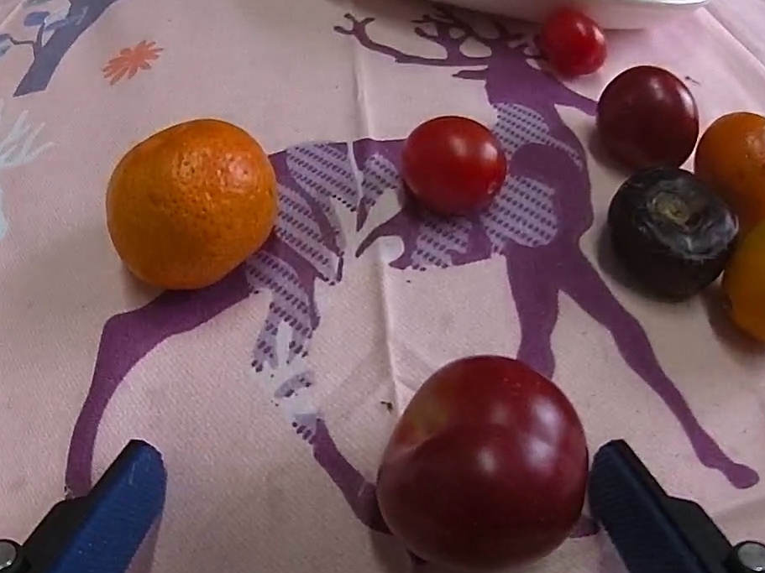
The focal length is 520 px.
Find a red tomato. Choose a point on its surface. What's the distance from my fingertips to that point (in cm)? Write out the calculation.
Where the fingertips would meet: pixel (374, 439), depth ≈ 13.1 cm
Red tomato: pixel (453, 164), depth ≈ 13.8 cm
Ahead = object depth − fingertip depth = 13.8 − 13.1 = 0.7 cm
Right of the fingertips ≈ 2.2 cm
Down from the fingertips ≈ -7.4 cm
Total distance = √(ahead² + right² + down²) = √(0.7² + 2.2² + (-7.4)²) = 7.8 cm
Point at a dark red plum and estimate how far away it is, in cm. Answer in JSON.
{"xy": [484, 461], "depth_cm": 7.8}
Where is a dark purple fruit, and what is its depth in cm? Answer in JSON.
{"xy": [671, 233], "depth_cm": 12.5}
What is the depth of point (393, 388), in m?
0.123
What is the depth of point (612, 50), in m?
0.216
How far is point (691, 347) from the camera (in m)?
0.128
